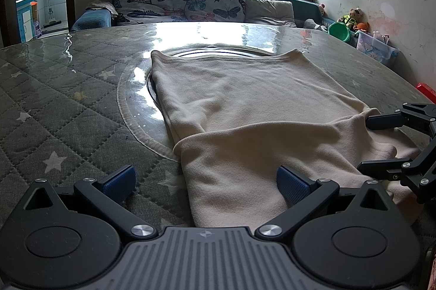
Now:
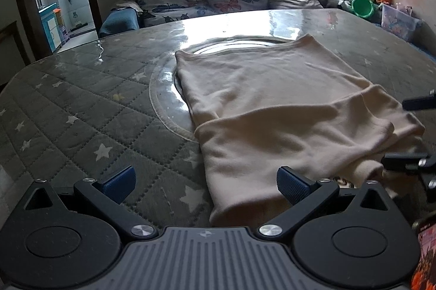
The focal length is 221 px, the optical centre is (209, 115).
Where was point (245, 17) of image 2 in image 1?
[227, 27]
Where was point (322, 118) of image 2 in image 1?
[324, 140]
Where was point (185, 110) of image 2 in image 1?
[159, 119]
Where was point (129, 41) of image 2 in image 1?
[101, 37]
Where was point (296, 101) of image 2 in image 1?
[289, 118]
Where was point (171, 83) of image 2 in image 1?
[143, 85]
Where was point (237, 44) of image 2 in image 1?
[219, 52]
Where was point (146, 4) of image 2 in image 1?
[122, 8]
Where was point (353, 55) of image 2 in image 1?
[340, 75]
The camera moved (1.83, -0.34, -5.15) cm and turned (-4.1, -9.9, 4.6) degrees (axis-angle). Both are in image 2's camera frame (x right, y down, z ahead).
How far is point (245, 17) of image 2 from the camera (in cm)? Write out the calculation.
Match in image 1: (227, 27)
Lens distortion: too large to triangulate
Depth ≈ 57.0 cm
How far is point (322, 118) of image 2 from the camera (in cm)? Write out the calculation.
Match in image 1: (324, 140)
Lens distortion: too large to triangulate
Depth ≈ 22.5 cm
